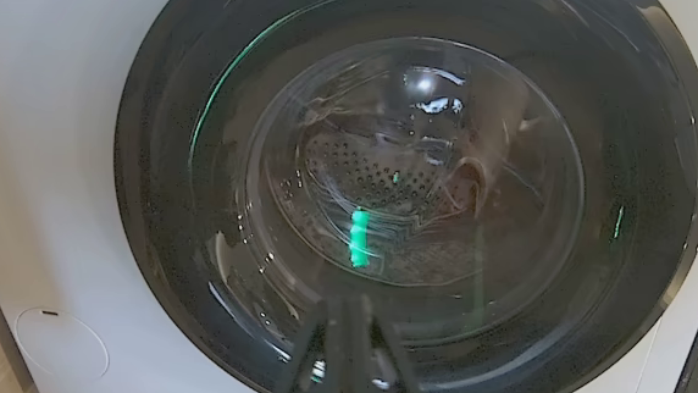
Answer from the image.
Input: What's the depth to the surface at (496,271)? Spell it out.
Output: Fifty-five centimetres.
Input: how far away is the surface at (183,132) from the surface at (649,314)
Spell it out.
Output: Forty-two centimetres.
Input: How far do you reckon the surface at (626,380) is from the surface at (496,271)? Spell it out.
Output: Eighteen centimetres.
